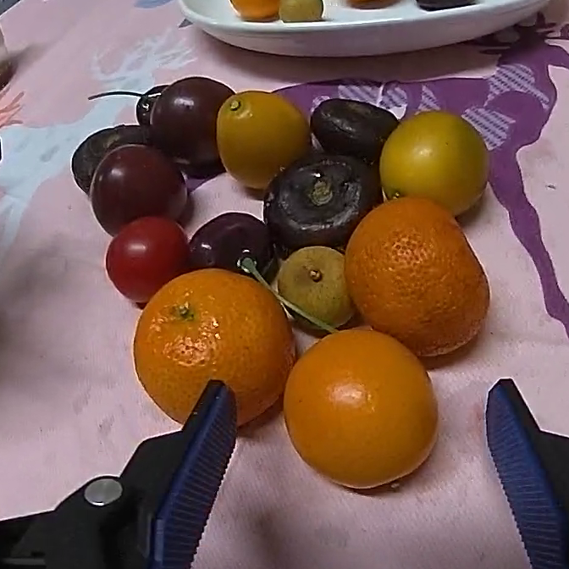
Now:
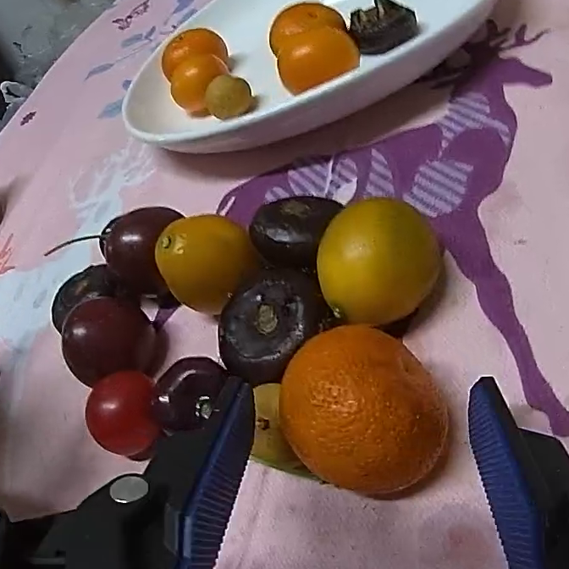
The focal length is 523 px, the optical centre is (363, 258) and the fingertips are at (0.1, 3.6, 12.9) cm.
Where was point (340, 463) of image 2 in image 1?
[408, 305]
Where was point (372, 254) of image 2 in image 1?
[442, 153]
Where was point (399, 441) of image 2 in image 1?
[466, 293]
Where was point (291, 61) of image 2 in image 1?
out of view
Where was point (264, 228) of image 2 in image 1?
[331, 116]
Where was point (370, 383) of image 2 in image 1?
[450, 238]
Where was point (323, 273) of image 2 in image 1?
[389, 162]
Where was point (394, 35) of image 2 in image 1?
out of view
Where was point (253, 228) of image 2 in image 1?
[318, 115]
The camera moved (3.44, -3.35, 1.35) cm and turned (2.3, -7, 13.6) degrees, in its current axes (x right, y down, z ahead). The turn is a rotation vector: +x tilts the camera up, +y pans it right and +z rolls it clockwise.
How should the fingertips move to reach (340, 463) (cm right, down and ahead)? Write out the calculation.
In image 1: (408, 305)
Lens distortion: noticeable, but triangulation still works here
Without the rotation = (408, 305) rotated by (-2.3, 7, -13.6) degrees = (486, 307)
Disparity in y = 307 - 463 = -156 px
Pixels from centre = 307 - 258 = 49 px
Depth = (focal length * move down - pixels from centre * move ahead) / disparity = (523 * (-3.35) - 49 * 1.35) / (-156) = (-1752.05 - 66.15) / (-156) = -1818.2 / (-156) = 11.7 cm
Right of the camera ≈ -0.5 cm
Down from the camera ≈ 4.9 cm
Offset = (right, down, depth) - fingertips = (-0.5, 4.9, 11.7) - (0.1, 3.6, 12.9) = (-0.6, 1.3, -1.2) cm
Is that point where the fingertips would close? yes
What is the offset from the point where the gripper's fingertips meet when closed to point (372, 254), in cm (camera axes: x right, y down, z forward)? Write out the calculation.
In image 1: (442, 153)
Lens distortion: small
Without the rotation = (442, 153) rotated by (-2.3, 7, -13.6) degrees = (482, 149)
Disparity in x = 482 - 372 = 110 px
Pixels from centre = 482 - 363 = 119 px
Depth = (focal length * move right - pixels from centre * move ahead) / disparity = (523 * 3.44 - 119 * 1.35) / 110 = (1799.12 - 160.65) / 110 = 1638.47 / 110 = 14.9 cm
Right of the camera = (x - centre x) * depth / focal length = (372 - 363) * 14.9 / 523 = 0.3 cm
Down from the camera = (y - centre y) * depth / focal length = (254 - 258) * 14.9 / 523 = -0.1 cm
Offset = (right, down, depth) - fingertips = (0.3, -0.1, 14.9) - (0.1, 3.6, 12.9) = (0.2, -3.7, 2.0) cm
Is that point where the fingertips would close? no
